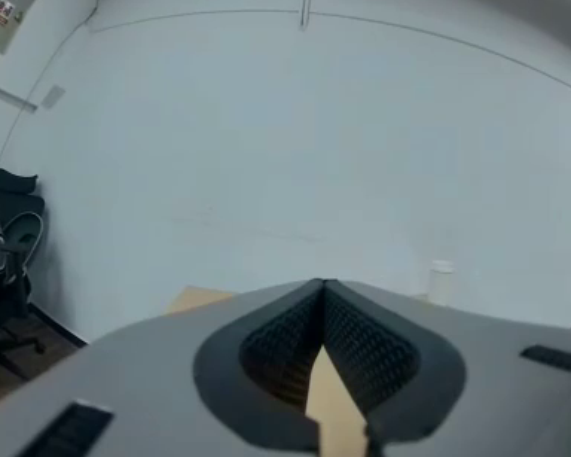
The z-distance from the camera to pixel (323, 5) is 819 millimeters.
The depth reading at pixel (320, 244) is 943 millimeters.
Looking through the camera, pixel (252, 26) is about 876 millimeters away.
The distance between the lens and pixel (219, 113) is 941 millimeters.
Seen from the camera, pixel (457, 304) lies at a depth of 898 millimeters.
